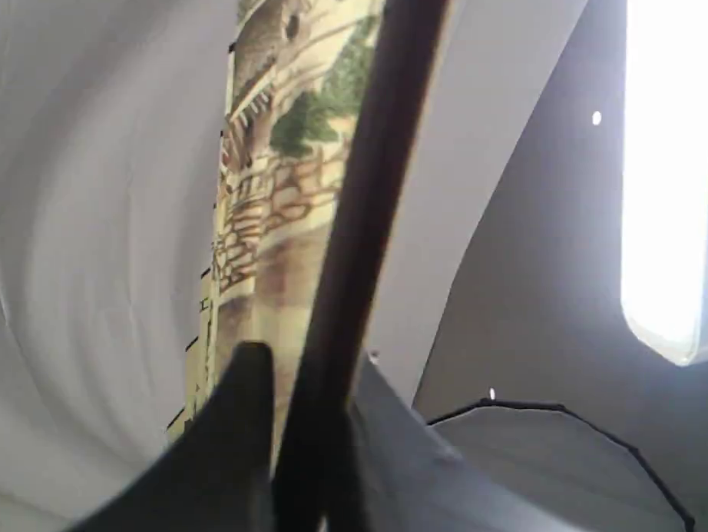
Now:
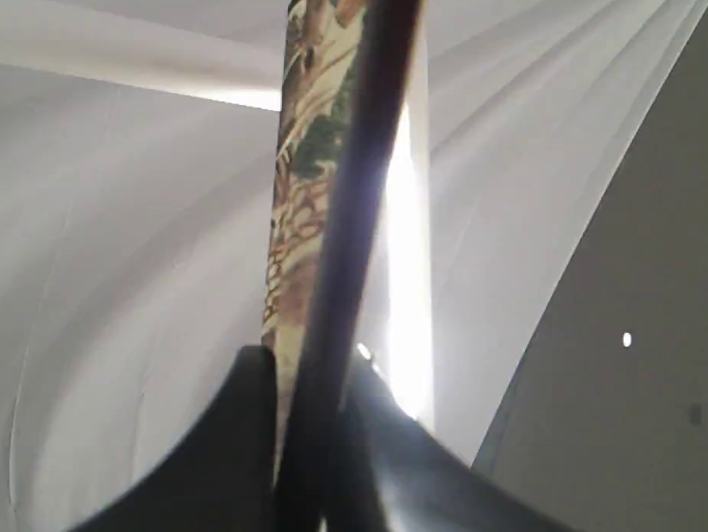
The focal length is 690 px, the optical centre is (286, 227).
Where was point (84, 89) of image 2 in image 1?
out of view
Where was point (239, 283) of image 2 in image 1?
[223, 62]
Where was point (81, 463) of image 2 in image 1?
[73, 270]
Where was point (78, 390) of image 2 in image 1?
[58, 195]
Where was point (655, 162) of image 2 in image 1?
out of view
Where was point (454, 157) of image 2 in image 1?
out of view
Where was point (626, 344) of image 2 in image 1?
[599, 120]
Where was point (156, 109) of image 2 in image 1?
out of view
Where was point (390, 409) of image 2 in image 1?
on the gripper
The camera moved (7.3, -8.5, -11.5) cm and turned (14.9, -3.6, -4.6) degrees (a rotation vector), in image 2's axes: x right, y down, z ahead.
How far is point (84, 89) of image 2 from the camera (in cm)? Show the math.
In image 1: out of view, so can't triangulate
Depth ≈ 121.7 cm
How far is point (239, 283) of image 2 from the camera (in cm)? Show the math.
In image 1: (223, 62)
Lens distortion: small
Corrected for the turn = (223, 62) rotated by (-14.9, 3.6, 4.6) degrees = (274, 242)
Parallax in y = 242 − 283 = -41 px
Pixels from centre = 242 − 227 = 15 px
Depth = (focal length × move down − pixels from centre × move ahead) ÷ parallax = (690 × (-8.5) − 15 × (-11.5)) ÷ (-41) = (-5865 − (-172.5)) ÷ (-41) = -5692.5 ÷ (-41) = 138.8 cm
